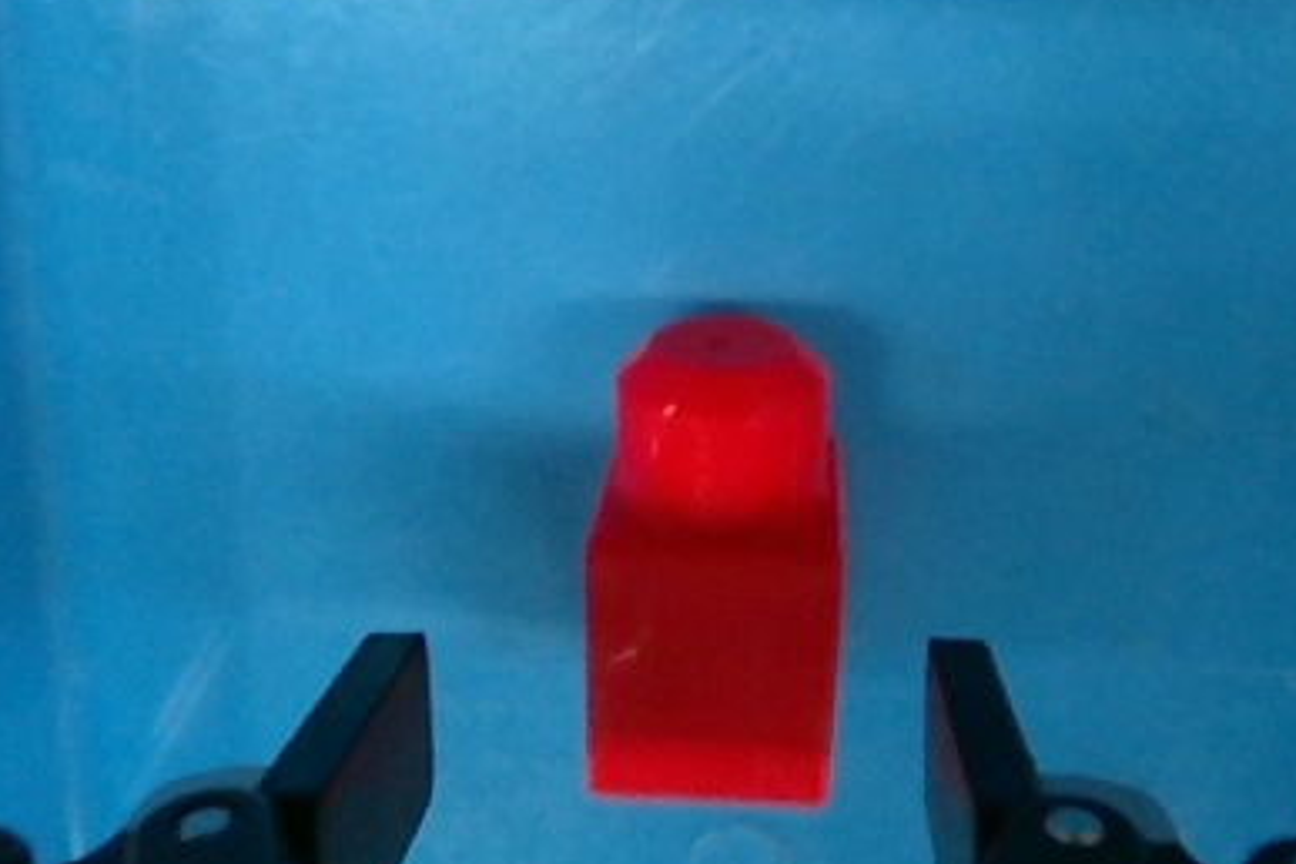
Measured across, the red block comes to 0.030 meters.
